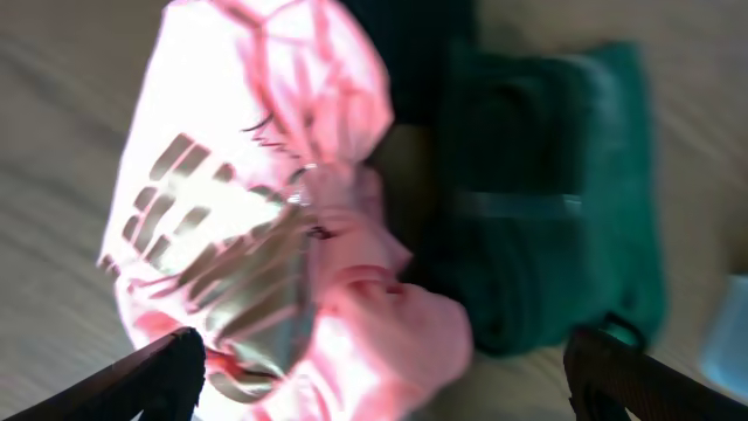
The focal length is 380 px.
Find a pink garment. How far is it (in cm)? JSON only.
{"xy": [263, 115], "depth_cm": 17.7}
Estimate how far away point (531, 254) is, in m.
0.187
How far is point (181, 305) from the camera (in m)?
0.163
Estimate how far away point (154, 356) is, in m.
0.076
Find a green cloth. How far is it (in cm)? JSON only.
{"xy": [541, 250], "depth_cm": 18.9}
